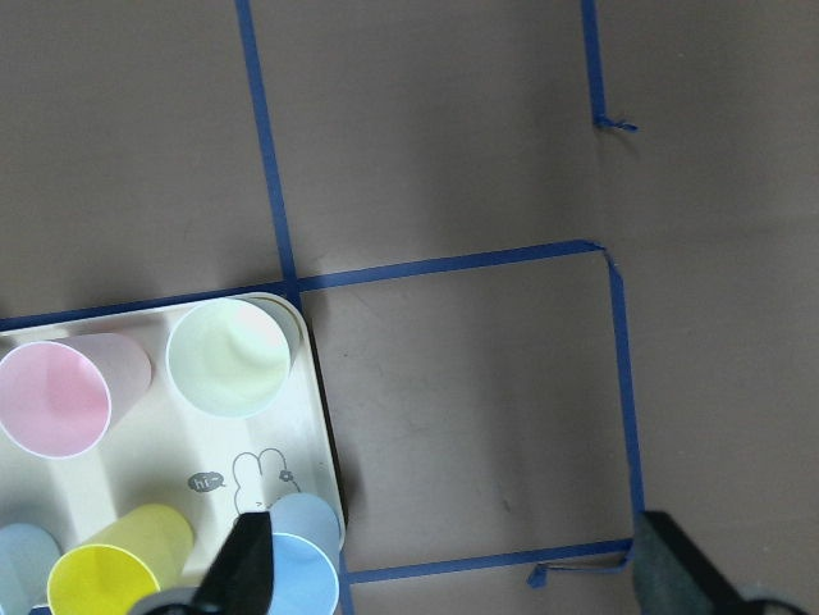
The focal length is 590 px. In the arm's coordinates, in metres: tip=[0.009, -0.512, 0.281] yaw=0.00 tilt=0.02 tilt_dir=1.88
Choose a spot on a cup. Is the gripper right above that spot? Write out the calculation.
Cup: pixel (67, 390)
Where the gripper would land: (434, 349)
Offset right in the picture ~ -0.266 m
Offset up in the picture ~ -0.021 m
Picture right, in the arm's axes = (cos(yaw), sin(yaw)) = (cos(0.00), sin(0.00)) = (1.000, 0.000)
Picture up, in the arm's axes = (-sin(yaw), cos(yaw)) = (0.000, 1.000)
Move = offset right * picture right + offset up * picture up = -0.266 * (1.000, 0.000) + (-0.021) * (0.000, 1.000) = (-0.266, -0.021) m
Goal = tip + move = (0.009, -0.512) + (-0.266, -0.021) = (-0.257, -0.533) m
Distance to move = sqrt((-0.266)**2 + (-0.021)**2) = 0.267 m
Lined up (within 0.02 m)? 0.267 >= 0.02, so no
